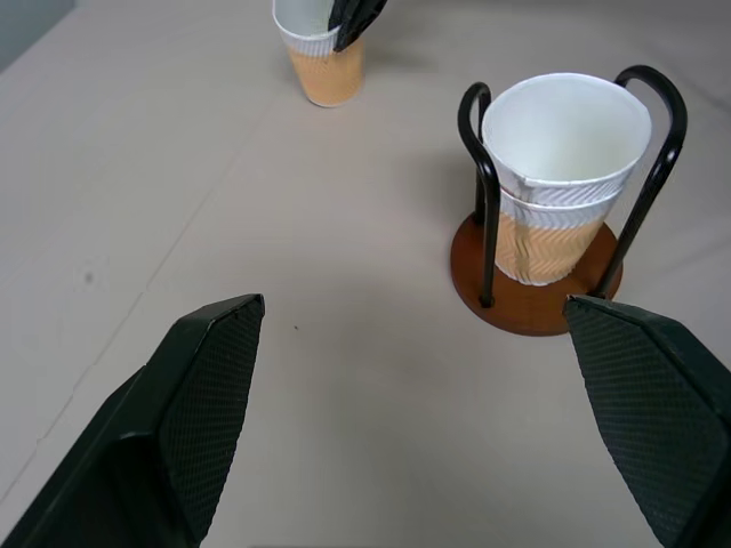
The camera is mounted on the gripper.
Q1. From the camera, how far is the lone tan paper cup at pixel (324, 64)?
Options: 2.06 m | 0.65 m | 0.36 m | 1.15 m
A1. 0.36 m

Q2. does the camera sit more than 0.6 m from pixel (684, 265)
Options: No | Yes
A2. No

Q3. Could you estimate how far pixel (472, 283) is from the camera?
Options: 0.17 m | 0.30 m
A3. 0.30 m

